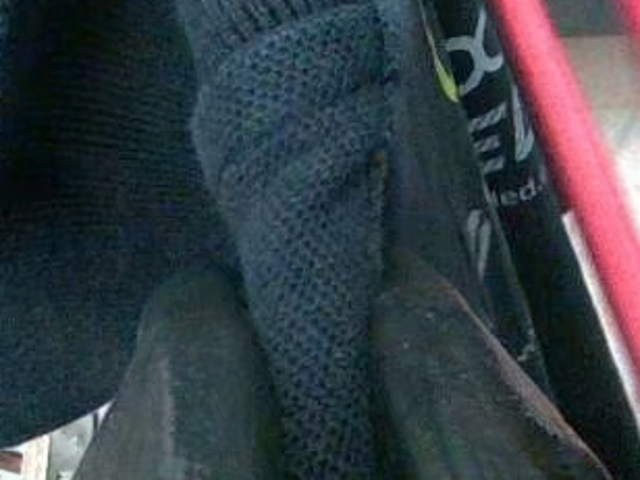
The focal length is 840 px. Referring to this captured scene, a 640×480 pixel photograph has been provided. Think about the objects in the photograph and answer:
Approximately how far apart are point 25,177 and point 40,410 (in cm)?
3.4

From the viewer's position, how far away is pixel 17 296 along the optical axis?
4.06 inches

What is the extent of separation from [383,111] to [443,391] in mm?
26

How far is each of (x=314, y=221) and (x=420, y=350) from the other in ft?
0.045

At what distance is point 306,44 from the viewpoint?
0.073 metres

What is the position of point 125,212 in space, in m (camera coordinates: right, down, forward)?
(-0.025, -0.004, 0.107)

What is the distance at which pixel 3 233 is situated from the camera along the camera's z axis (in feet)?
0.326

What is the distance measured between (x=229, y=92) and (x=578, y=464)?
4.0cm

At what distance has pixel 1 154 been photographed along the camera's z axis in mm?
92

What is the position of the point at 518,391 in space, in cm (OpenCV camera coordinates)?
(1.5, 1.1, 6.5)

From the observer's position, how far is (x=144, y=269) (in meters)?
0.110

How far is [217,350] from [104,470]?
1.3 cm

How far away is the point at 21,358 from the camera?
10.6cm

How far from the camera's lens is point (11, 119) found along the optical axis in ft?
0.297

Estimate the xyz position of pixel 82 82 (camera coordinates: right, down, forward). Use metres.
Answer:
(-0.028, -0.018, 0.095)

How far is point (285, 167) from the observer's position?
71 millimetres

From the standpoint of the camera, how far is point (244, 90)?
0.073 meters
